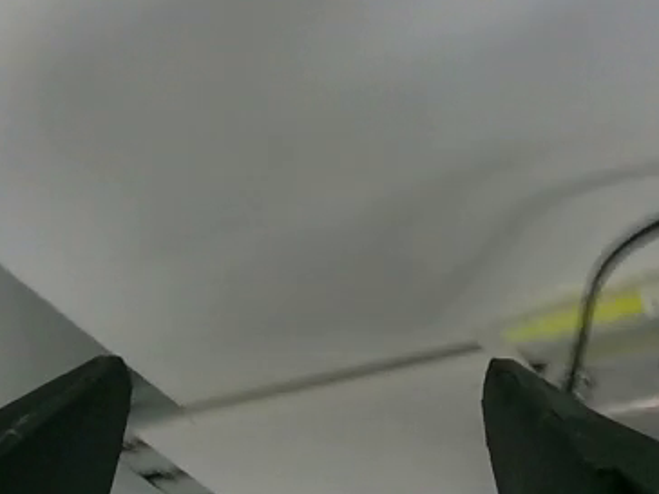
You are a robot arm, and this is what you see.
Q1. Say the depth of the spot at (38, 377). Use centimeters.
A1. 36.6 centimeters

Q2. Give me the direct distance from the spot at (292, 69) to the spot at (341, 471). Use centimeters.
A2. 20.0 centimeters

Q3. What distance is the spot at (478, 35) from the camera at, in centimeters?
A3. 16.1 centimeters

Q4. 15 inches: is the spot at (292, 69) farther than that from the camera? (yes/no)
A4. no

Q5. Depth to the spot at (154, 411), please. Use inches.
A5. 13.1 inches

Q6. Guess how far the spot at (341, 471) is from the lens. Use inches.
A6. 12.4 inches

